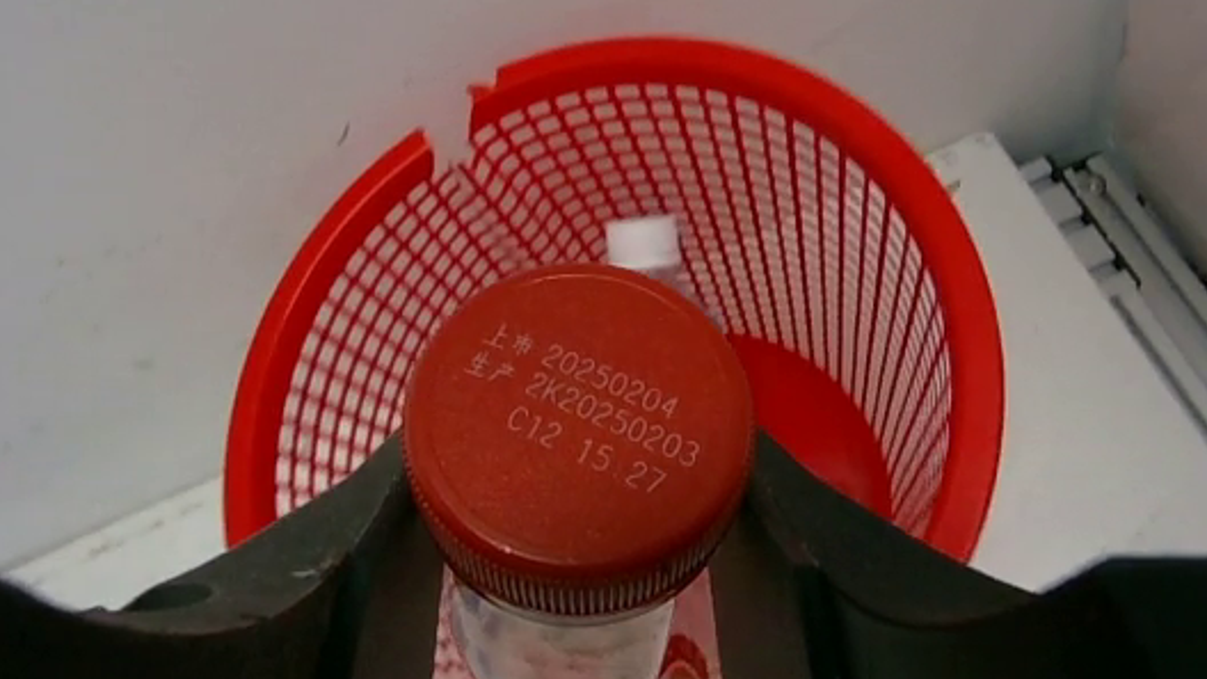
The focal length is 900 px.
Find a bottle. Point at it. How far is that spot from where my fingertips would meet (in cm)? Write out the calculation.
Where the fingertips would meet: pixel (575, 426), depth ≈ 14.9 cm
Bottle: pixel (579, 414), depth ≈ 10.4 cm
Ahead = object depth - fingertip depth = 10.4 - 14.9 = -4.5 cm
Right of the fingertips ≈ 0.1 cm
Down from the fingertips ≈ -0.8 cm
Distance = √(ahead² + right² + down²) = √((-4.5)² + 0.1² + (-0.8)²) = 4.6 cm
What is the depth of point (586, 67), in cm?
31.6
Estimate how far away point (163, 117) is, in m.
0.321
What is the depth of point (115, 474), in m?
0.523
